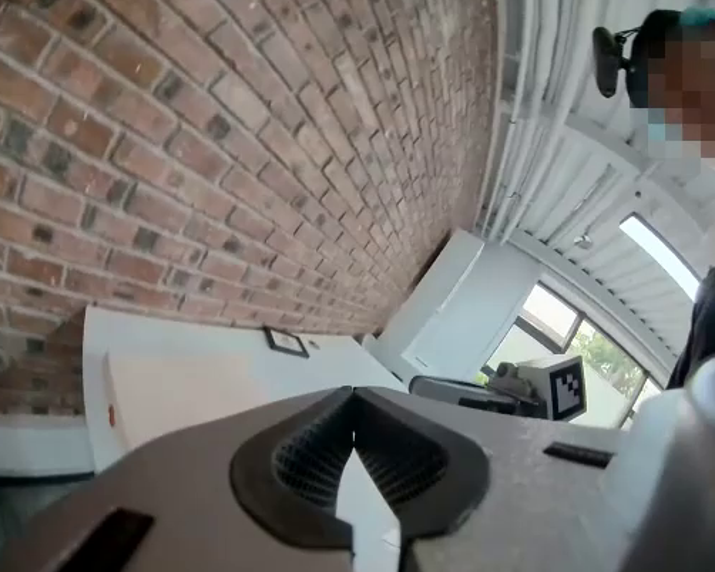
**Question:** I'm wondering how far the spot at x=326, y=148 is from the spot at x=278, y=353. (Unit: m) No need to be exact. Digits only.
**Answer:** 0.61

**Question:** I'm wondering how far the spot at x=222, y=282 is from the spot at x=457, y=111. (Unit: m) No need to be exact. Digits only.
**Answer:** 1.20

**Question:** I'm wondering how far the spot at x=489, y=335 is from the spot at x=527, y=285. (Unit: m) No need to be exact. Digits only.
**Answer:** 0.92

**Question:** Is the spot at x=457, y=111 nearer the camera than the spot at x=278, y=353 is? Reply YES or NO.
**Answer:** NO.

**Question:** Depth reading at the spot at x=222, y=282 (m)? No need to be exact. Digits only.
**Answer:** 0.48

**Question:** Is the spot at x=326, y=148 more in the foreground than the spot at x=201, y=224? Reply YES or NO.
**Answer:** NO.

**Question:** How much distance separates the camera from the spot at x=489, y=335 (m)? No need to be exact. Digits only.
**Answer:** 2.68

